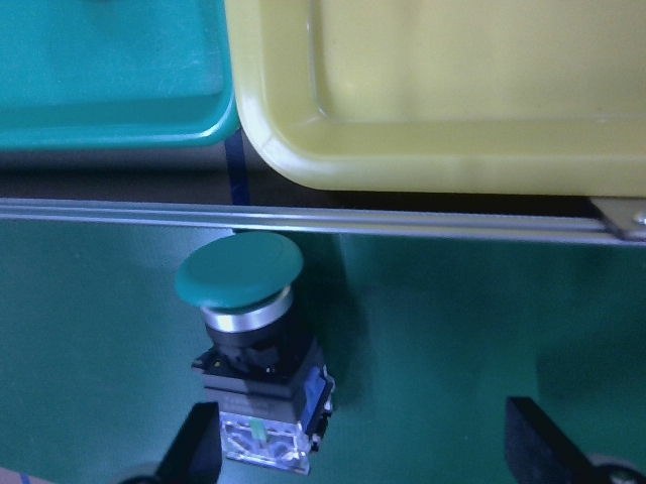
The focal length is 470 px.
Let's figure out how wide the green-capped button at pixel (x=240, y=269) is. In inches, please. Tell me briefly.
=> I'd estimate 1.6 inches.
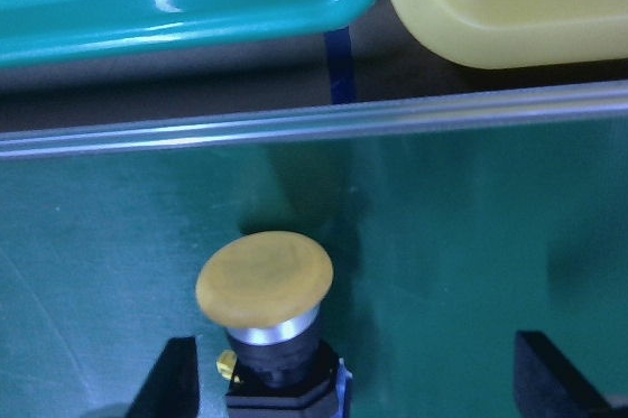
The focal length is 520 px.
Let's figure out how wide the yellow-capped button at pixel (x=268, y=276) is. In inches, please. Tell me briefly.
=> I'd estimate 1.5 inches.
